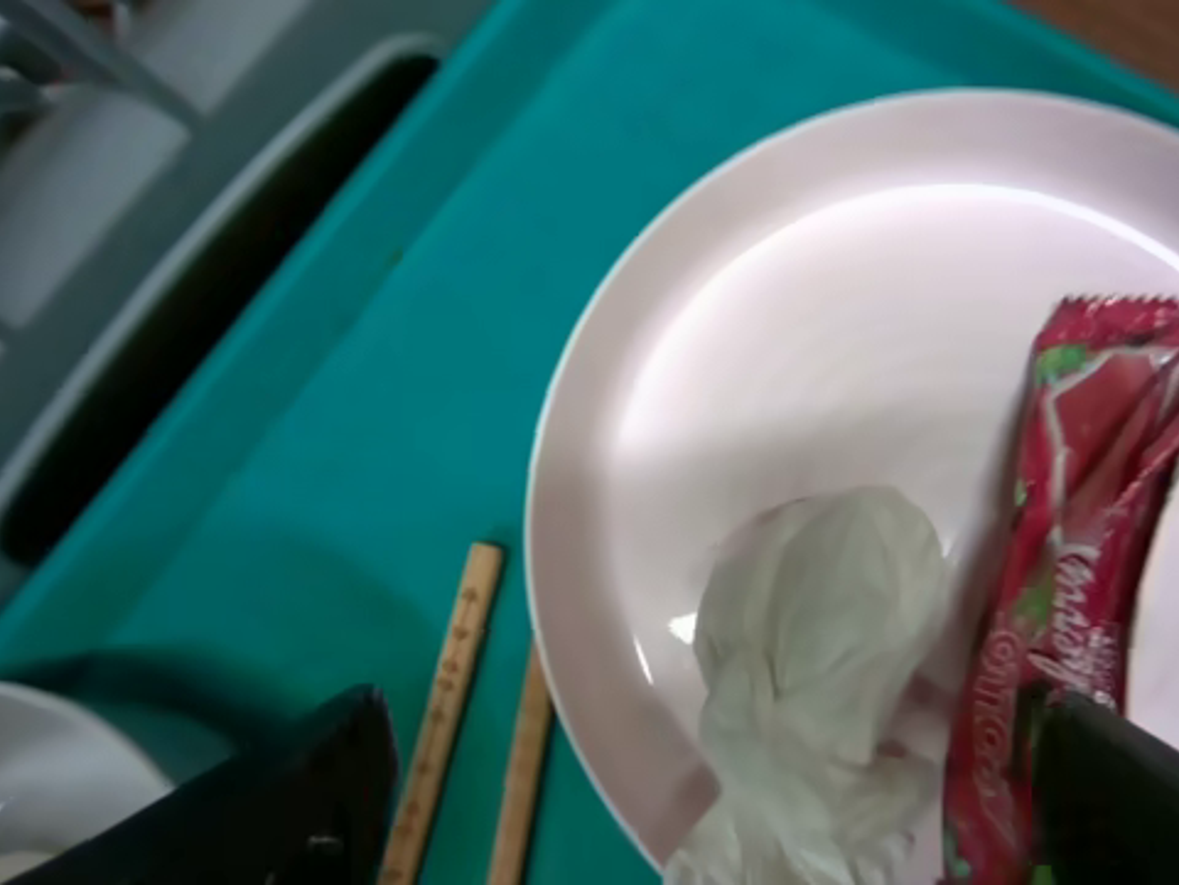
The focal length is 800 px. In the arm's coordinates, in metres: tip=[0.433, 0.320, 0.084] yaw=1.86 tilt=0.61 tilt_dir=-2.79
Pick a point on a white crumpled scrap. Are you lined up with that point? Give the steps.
White crumpled scrap: at (828, 625)
Going straight down, the gripper lands at: (722, 684)
Error right in the picture ≈ 0.019 m
Error up in the picture ≈ 0.010 m
Picture right, in the arm's axes = (cos(yaw), sin(yaw)) = (cos(1.86), sin(1.86)) = (-0.285, 0.958)
Picture up, in the arm's axes = (-sin(yaw), cos(yaw)) = (-0.958, -0.285)
Move = error right * picture right + error up * picture up = 0.019 * (-0.285, 0.958) + 0.010 * (-0.958, -0.285) = (-0.015, 0.015) m
New position = tip + move = (0.433, 0.320) + (-0.015, 0.015) = (0.418, 0.335) m
Distance to move = sqrt((-0.015)^2 + 0.015^2) = 0.021 m
Lined up (within 0.02 m)? 0.021 >= 0.02, so no
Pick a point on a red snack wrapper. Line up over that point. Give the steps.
Red snack wrapper: at (1086, 542)
Going straight down, the gripper lands at: (722, 684)
Error right in the picture ≈ 0.065 m
Error up in the picture ≈ 0.026 m
Picture right, in the arm's axes = (cos(yaw), sin(yaw)) = (cos(1.86), sin(1.86)) = (-0.285, 0.958)
Picture up, in the arm's axes = (-sin(yaw), cos(yaw)) = (-0.958, -0.285)
Move = error right * picture right + error up * picture up = 0.065 * (-0.285, 0.958) + 0.026 * (-0.958, -0.285) = (-0.043, 0.055) m
New position = tip + move = (0.433, 0.320) + (-0.043, 0.055) = (0.390, 0.375) m
Distance to move = sqrt((-0.043)^2 + 0.055^2) = 0.070 m
Lined up before the move (within 0.02 m)? 0.070 >= 0.02, so no
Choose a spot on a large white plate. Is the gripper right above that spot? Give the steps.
Large white plate: at (841, 320)
Going straight down, the gripper lands at: (722, 684)
Error right in the picture ≈ 0.024 m
Error up in the picture ≈ 0.075 m
Picture right, in the arm's axes = (cos(yaw), sin(yaw)) = (cos(1.86), sin(1.86)) = (-0.285, 0.958)
Picture up, in the arm's axes = (-sin(yaw), cos(yaw)) = (-0.958, -0.285)
Move = error right * picture right + error up * picture up = 0.024 * (-0.285, 0.958) + 0.075 * (-0.958, -0.285) = (-0.079, 0.002) m
New position = tip + move = (0.433, 0.320) + (-0.079, 0.002) = (0.354, 0.322) m
Distance to move = sqrt((-0.079)^2 + 0.002^2) = 0.079 m
Lined up (within 0.02 m)? 0.079 >= 0.02, so no
